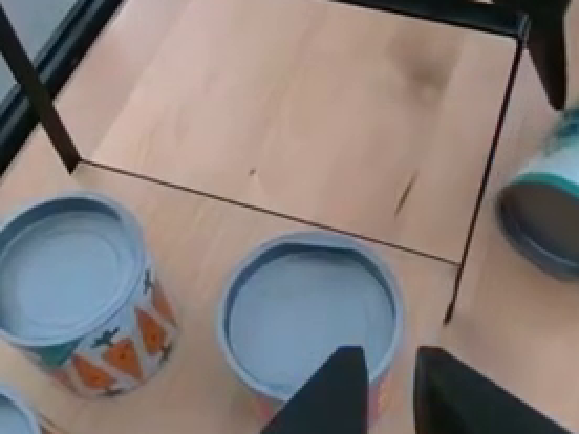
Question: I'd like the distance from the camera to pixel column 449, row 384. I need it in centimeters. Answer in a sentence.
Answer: Looking through the camera, pixel column 449, row 384 is about 8.8 cm away.

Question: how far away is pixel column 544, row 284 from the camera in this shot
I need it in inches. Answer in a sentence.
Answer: From the viewpoint of this photo, pixel column 544, row 284 is 13.4 in away.

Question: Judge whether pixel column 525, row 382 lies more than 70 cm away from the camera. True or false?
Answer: False

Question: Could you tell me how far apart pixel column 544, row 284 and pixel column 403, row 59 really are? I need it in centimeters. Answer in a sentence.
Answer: As the crow flies, pixel column 544, row 284 to pixel column 403, row 59 is 17.6 cm.

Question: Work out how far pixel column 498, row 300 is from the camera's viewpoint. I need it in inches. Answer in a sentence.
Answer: The distance from the camera to pixel column 498, row 300 is 13.3 in.

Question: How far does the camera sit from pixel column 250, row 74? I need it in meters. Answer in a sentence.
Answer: The range from the camera to pixel column 250, row 74 is 0.442 m.

